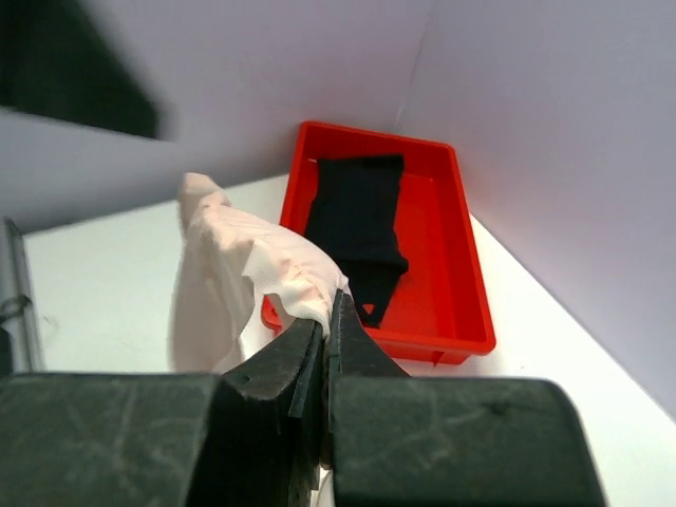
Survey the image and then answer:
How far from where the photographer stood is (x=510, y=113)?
652mm

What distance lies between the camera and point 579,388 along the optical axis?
578mm

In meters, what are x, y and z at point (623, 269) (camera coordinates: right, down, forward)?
(0.384, 0.026, 0.570)

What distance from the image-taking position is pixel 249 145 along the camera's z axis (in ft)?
2.409

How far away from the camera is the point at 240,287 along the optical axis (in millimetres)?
153

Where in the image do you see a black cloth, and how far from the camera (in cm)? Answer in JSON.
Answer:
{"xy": [354, 222], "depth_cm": 68.5}

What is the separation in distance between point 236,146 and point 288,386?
703 mm

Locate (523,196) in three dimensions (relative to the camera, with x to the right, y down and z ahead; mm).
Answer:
(289, -89, 677)

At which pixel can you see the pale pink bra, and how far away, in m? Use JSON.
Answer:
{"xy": [227, 264], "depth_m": 0.155}

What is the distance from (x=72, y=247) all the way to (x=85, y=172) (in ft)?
0.367

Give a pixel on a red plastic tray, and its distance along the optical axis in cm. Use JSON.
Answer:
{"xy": [444, 264], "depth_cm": 68.5}

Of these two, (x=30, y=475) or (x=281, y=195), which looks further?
(x=281, y=195)

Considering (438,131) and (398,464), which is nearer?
(398,464)

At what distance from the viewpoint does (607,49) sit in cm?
50.7

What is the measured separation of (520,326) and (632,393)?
0.568 feet

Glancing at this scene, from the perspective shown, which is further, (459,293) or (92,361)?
(459,293)

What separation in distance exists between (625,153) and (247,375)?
60.2 centimetres

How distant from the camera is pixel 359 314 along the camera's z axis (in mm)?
594

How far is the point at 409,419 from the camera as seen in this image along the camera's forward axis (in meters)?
0.032

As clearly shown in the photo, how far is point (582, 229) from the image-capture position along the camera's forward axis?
60.5cm
